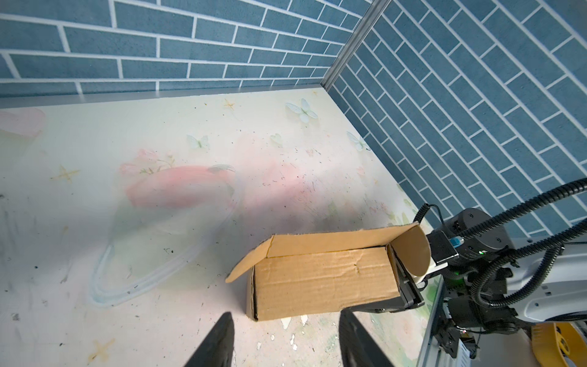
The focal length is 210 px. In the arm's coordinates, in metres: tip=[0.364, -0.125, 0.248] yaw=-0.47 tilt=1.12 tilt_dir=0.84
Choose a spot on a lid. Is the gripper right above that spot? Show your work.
Lid: at (330, 243)
Going straight down, the gripper lands at: (198, 339)
Error right in the picture ≈ 0.099 m
Error up in the picture ≈ 0.082 m
Picture right, in the arm's axes = (cos(yaw), sin(yaw)) = (cos(-0.47), sin(-0.47)) = (0.892, -0.453)
Picture up, in the arm's axes = (-sin(yaw), cos(yaw)) = (0.453, 0.892)
Move = error right × picture right + error up × picture up = 0.099 × (0.892, -0.453) + 0.082 × (0.453, 0.892) = (0.125, 0.028) m
New position = tip + move = (0.364, -0.125) + (0.125, 0.028) = (0.489, -0.097) m
Distance to move = √(0.125² + 0.028²) = 0.128 m
Lined up (within 0.02 m)? 0.128 ≥ 0.02, so no
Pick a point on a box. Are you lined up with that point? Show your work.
Box: at (324, 283)
Going straight down, the gripper lands at: (198, 339)
Error right in the picture ≈ 0.109 m
Error up in the picture ≈ 0.049 m
Picture right, in the arm's axes = (cos(yaw), sin(yaw)) = (cos(-0.47), sin(-0.47)) = (0.892, -0.453)
Picture up, in the arm's axes = (-sin(yaw), cos(yaw)) = (0.453, 0.892)
Move = error right × picture right + error up × picture up = 0.109 × (0.892, -0.453) + 0.049 × (0.453, 0.892) = (0.119, -0.006) m
New position = tip + move = (0.364, -0.125) + (0.119, -0.006) = (0.483, -0.131) m
Distance to move = √(0.119² + (-0.006)²) = 0.119 m
Lined up (within 0.02 m)? 0.119 ≥ 0.02, so no
